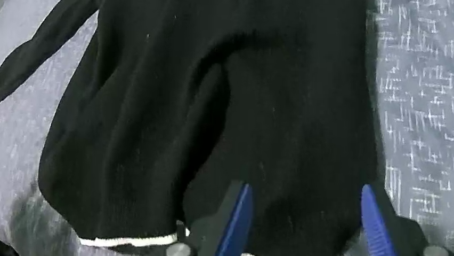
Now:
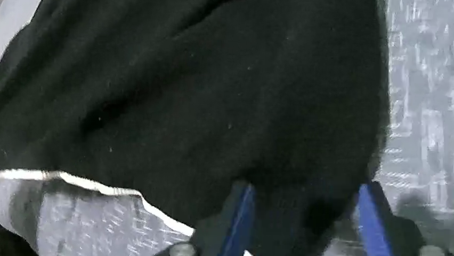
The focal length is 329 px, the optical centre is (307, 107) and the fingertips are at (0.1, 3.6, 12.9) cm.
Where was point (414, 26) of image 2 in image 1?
[386, 96]
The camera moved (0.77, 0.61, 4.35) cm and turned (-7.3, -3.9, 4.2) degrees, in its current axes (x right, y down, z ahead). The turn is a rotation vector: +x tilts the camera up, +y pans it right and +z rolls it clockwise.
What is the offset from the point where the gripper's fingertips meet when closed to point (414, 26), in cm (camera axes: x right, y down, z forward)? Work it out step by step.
In image 1: (386, 96)
Lens distortion: too large to triangulate
Depth by eye: about 18.6 cm
Right of the camera: about 6.4 cm
Down from the camera: about -4.8 cm
From the fingertips = (right, down, depth) - fingertips = (6.4, -4.8, 18.6) - (0.1, 3.6, 12.9) = (6.3, -8.4, 5.7) cm
Between the fingers? no
